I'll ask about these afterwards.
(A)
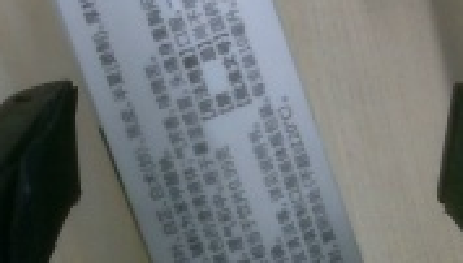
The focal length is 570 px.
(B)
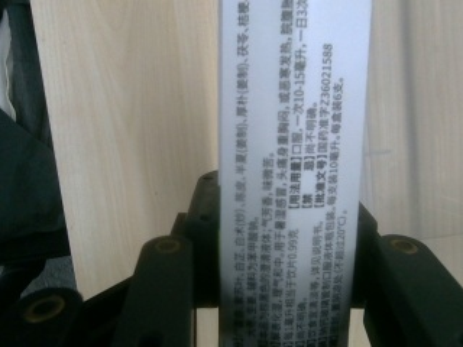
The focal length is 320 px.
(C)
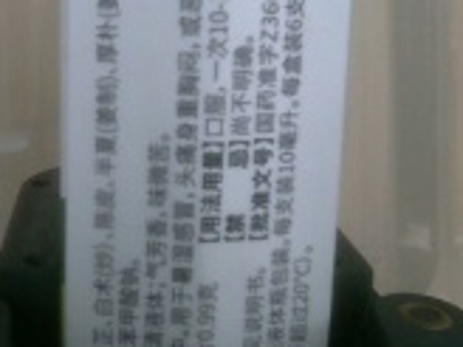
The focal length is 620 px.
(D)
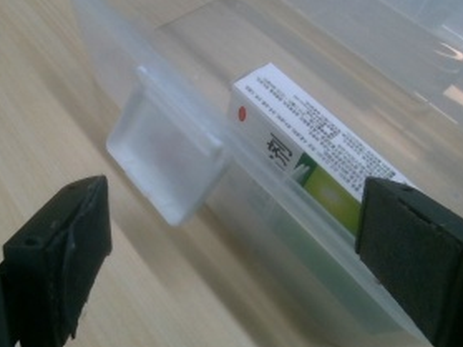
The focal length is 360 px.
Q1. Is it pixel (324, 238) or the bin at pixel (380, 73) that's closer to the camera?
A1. That would be pixel (324, 238).

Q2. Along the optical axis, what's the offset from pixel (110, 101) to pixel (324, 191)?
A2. Depth difference is -4.6 in.

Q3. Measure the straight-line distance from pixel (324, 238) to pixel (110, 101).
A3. 8.4 in or so.

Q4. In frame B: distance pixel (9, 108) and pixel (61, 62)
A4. Roughly 5.1 in in a straight line.

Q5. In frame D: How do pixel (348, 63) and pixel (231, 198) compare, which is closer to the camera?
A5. Pixel (231, 198) is closer.

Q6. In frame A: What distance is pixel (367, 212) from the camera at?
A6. That's 7.4 in.

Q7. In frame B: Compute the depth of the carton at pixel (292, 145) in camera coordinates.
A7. That's 2.6 in.

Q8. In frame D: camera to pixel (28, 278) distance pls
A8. It's about 2.5 in away.

